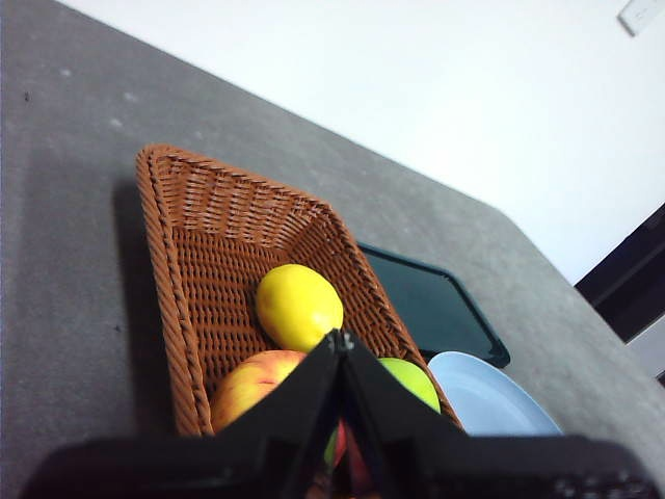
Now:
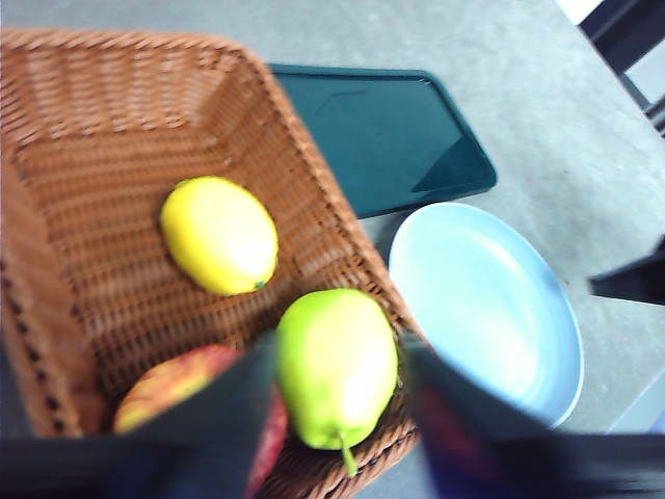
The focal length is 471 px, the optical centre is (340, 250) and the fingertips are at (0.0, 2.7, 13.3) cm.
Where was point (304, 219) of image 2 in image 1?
[360, 320]
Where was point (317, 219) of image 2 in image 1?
[371, 320]
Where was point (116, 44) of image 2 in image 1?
[250, 179]
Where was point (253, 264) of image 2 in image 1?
[327, 322]
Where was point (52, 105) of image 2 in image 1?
[195, 205]
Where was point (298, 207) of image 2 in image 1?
[356, 311]
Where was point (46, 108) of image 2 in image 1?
[190, 206]
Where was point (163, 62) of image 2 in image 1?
[273, 200]
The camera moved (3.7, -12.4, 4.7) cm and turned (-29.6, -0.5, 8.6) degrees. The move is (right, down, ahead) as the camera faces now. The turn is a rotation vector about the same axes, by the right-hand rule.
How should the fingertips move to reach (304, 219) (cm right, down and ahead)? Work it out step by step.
Match in image 1: (360, 320)
Lens distortion: small
Corrected for the turn = (360, 320) rotated by (29.6, 0.5, -8.6) degrees = (357, 64)
Shift in y = 64 - 219 = -155 px
Pixels from centre = 64 - 250 = -186 px
Depth = (focal length × move down - pixels from centre × move ahead) / shift = (471 × (-12.4) - (-186) × 4.7) / (-155) = (-5840.4 - (-874.2)) / (-155) = -4966.2 / (-155) = 32.0 cm
Right of the camera = (x - centre x) × depth / focal length = (304 - 340) × 32.0 / 471 = -2.4 cm
Down from the camera = (y - centre y) × depth / focal length = (219 - 250) × 32.0 / 471 = -2.1 cm
From the fingertips = (right, down, depth) - fingertips = (-2.4, -2.1, 32.0) - (0.0, 2.7, 13.3) = (-2.4, -4.8, 18.7) cm
Between the fingers? no
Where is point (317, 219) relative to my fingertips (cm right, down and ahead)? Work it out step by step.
Match in image 1: (371, 320)
Lens distortion: small
Corrected for the turn = (371, 320) rotated by (29.6, 0.5, -8.6) degrees = (369, 62)
Shift in y = 62 - 219 = -157 px
Pixels from centre = 62 - 250 = -188 px
Depth = (focal length × move down - pixels from centre × move ahead) / shift = (471 × (-12.4) - (-188) × 4.7) / (-157) = (-5840.4 - (-883.6)) / (-157) = -4956.8 / (-157) = 31.6 cm
Right of the camera = (x - centre x) × depth / focal length = (317 - 340) × 31.6 / 471 = -1.5 cm
Down from the camera = (y - centre y) × depth / focal length = (219 - 250) × 31.6 / 471 = -2.1 cm
From the fingertips = (right, down, depth) - fingertips = (-1.5, -2.1, 31.6) - (0.0, 2.7, 13.3) = (-1.5, -4.8, 18.3) cm
Between the fingers? no
